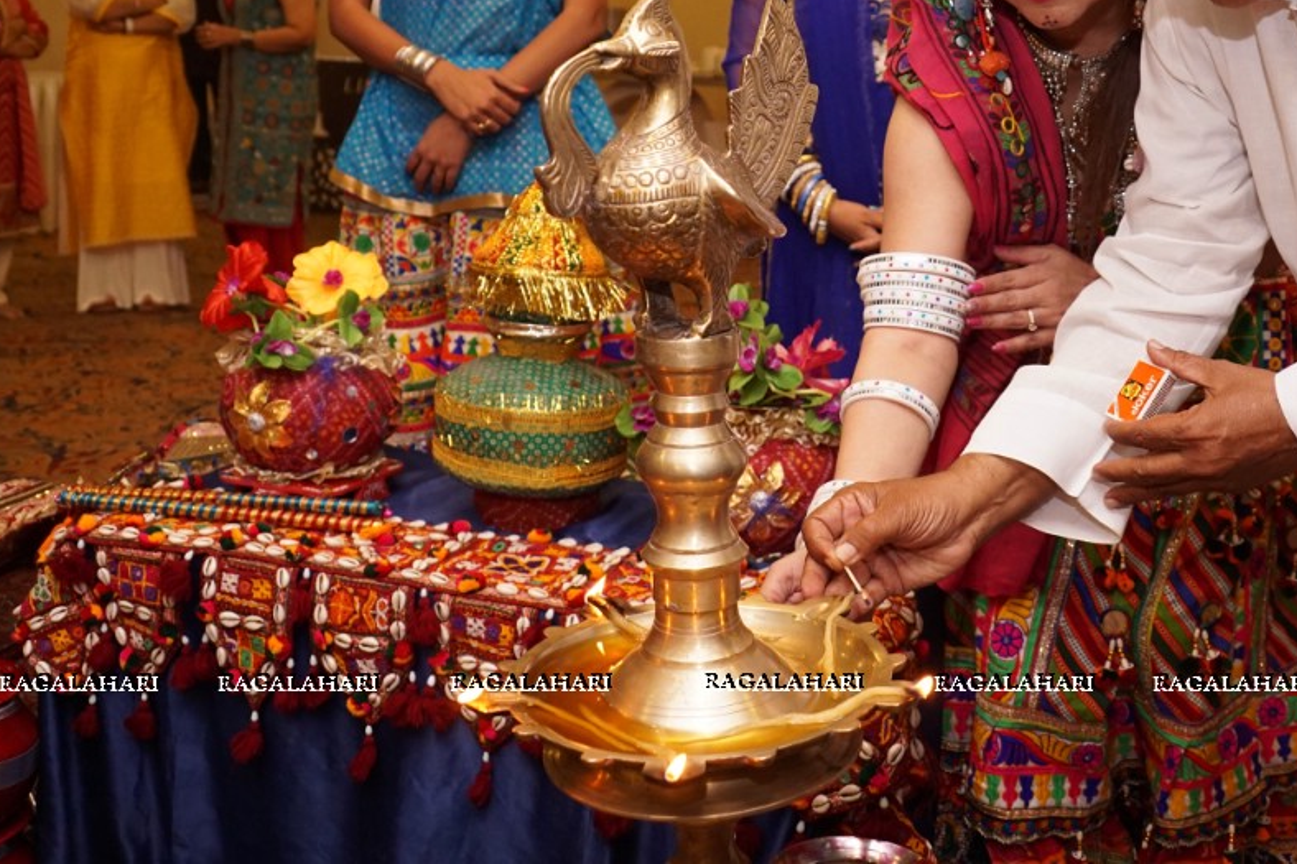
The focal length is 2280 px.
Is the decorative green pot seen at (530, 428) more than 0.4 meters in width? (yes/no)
No.

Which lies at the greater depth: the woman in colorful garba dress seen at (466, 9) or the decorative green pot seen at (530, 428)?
The woman in colorful garba dress.

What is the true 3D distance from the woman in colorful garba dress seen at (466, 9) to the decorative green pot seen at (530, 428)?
1.11 meters.

